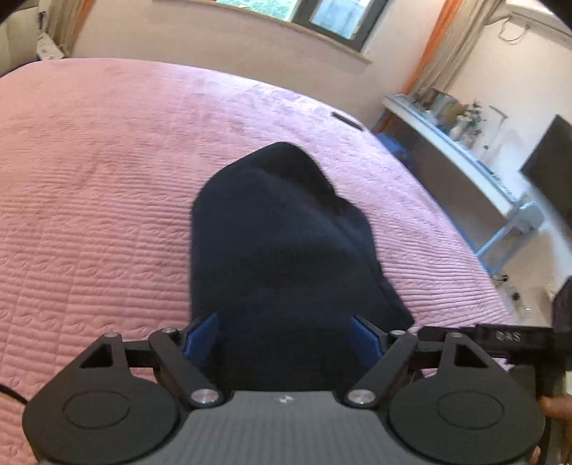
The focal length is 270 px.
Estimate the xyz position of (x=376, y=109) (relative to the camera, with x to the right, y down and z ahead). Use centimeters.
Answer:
(72.1, -115.9, 181.9)

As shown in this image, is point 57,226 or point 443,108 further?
point 443,108

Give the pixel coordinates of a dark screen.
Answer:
(551, 161)

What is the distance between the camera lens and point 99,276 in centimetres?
20.2

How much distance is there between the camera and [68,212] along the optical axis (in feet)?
0.749

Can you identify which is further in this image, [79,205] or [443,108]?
[443,108]

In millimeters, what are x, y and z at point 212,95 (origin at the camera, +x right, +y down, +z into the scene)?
(-214, -468, 660)

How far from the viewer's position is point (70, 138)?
0.312m

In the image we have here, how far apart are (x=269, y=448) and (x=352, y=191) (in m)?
0.528

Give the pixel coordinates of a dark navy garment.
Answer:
(279,243)

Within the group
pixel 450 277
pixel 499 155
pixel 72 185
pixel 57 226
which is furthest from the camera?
pixel 499 155

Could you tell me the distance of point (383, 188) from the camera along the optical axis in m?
0.627

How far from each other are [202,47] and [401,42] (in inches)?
57.55

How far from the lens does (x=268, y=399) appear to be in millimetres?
60

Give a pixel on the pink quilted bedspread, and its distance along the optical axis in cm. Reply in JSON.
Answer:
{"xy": [89, 197], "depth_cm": 25.5}

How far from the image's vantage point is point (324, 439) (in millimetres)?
47

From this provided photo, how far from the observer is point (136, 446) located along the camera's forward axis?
0.041 meters

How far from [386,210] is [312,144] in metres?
0.256

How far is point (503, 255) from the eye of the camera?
1.267m

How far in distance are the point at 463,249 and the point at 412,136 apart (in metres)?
1.730
